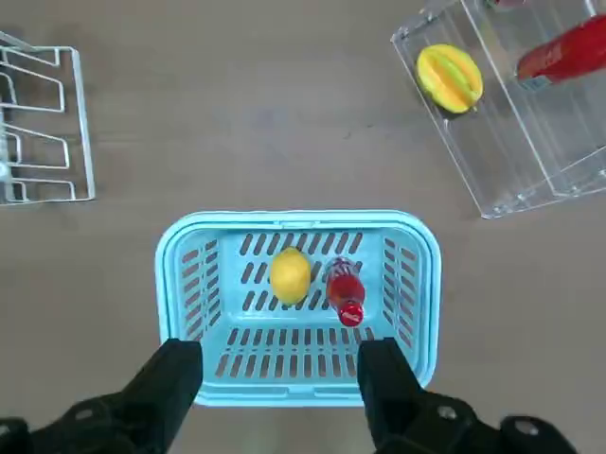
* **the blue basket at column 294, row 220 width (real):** 231 mm
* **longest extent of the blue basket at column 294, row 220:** 324 mm
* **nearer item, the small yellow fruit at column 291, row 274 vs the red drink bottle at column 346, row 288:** the red drink bottle
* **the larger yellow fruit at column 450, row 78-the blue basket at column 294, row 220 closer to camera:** the blue basket
